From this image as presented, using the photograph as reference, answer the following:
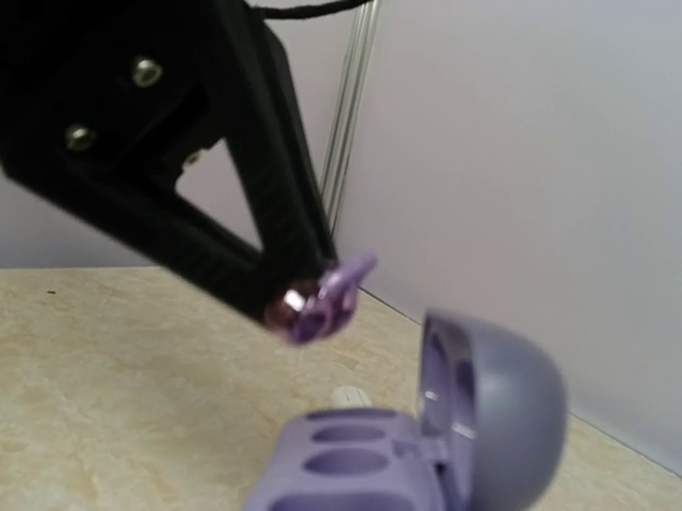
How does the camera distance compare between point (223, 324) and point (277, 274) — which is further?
point (223, 324)

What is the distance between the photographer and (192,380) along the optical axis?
520 millimetres

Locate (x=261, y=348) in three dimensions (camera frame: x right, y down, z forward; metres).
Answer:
(-0.085, 0.107, 0.620)

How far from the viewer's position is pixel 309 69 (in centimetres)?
91.6

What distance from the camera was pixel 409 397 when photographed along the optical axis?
0.578 metres

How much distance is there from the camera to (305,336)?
0.113m

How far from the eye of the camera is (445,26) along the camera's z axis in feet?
2.650

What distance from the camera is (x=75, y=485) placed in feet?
1.127

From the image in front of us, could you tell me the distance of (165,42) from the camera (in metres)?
0.104

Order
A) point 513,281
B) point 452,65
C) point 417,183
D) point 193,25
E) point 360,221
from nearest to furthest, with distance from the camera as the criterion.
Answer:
point 193,25 → point 513,281 → point 452,65 → point 417,183 → point 360,221

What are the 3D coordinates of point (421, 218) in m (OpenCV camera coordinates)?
(0.137, -0.059, 0.858)

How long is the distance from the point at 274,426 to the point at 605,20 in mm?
609

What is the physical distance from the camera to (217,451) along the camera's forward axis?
0.421 m

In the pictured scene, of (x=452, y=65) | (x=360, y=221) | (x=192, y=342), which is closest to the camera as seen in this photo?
(x=192, y=342)

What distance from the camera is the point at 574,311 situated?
2.138ft

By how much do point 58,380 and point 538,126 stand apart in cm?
64.2

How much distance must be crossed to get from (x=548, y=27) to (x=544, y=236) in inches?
11.15

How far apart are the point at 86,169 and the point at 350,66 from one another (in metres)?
0.900

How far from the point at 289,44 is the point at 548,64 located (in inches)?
16.69

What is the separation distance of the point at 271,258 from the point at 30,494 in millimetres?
328

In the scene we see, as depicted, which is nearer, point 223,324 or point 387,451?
point 387,451

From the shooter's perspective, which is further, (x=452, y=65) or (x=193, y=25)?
(x=452, y=65)

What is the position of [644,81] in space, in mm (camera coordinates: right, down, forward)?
(364, -206, 573)
